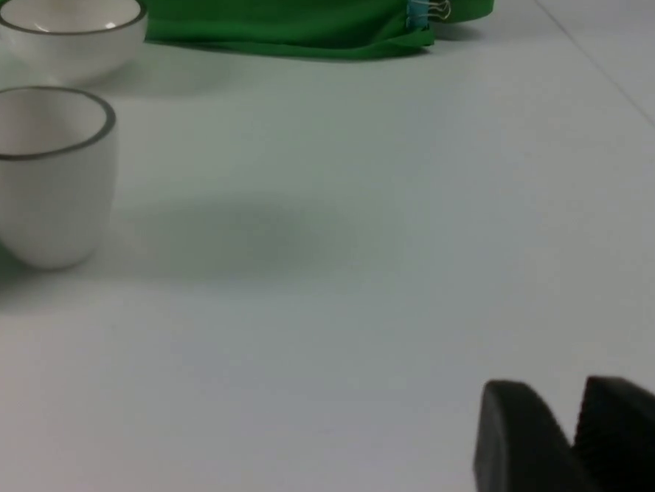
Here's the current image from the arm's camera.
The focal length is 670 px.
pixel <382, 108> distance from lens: 0.544 meters
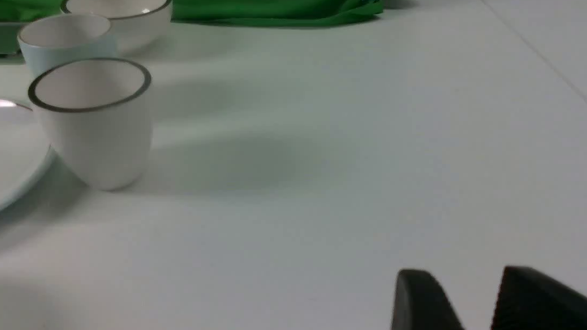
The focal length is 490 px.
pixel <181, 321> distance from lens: 0.267 meters
